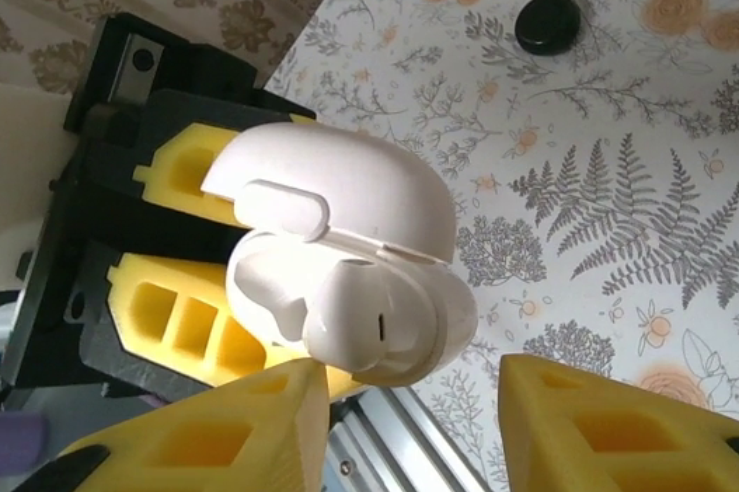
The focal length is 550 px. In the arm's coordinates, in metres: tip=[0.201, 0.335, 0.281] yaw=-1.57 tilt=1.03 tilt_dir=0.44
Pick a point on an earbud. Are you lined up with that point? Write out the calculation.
Earbud: at (344, 330)
Going straight down, the gripper lands at: (413, 380)
Gap right in the picture ~ 0.003 m
Gap up in the picture ~ 0.005 m
Picture right, in the arm's axes = (cos(yaw), sin(yaw)) = (cos(-1.57), sin(-1.57)) = (0.001, -1.000)
Picture up, in the arm's axes = (-sin(yaw), cos(yaw)) = (1.000, 0.001)
Move = gap right * picture right + gap up * picture up = 0.003 * (0.001, -1.000) + 0.005 * (1.000, 0.001) = (0.005, -0.003) m
New position = tip + move = (0.201, 0.335) + (0.005, -0.003) = (0.206, 0.332) m
Length of the move = sqrt(0.005**2 + (-0.003)**2) = 0.006 m
Lined up (within 0.02 m)? 0.006 < 0.02, so yes
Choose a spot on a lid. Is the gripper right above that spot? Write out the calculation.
Lid: at (307, 180)
Going straight down, the gripper lands at: (413, 380)
Gap right in the picture ~ 0.004 m
Gap up in the picture ~ 0.025 m
Picture right, in the arm's axes = (cos(yaw), sin(yaw)) = (cos(-1.57), sin(-1.57)) = (0.001, -1.000)
Picture up, in the arm's axes = (-sin(yaw), cos(yaw)) = (1.000, 0.001)
Move = gap right * picture right + gap up * picture up = 0.004 * (0.001, -1.000) + 0.025 * (1.000, 0.001) = (0.025, -0.004) m
New position = tip + move = (0.201, 0.335) + (0.025, -0.004) = (0.226, 0.331) m
Length of the move = sqrt(0.025**2 + (-0.004)**2) = 0.025 m
Lined up (within 0.02 m)? 0.025 >= 0.02, so no
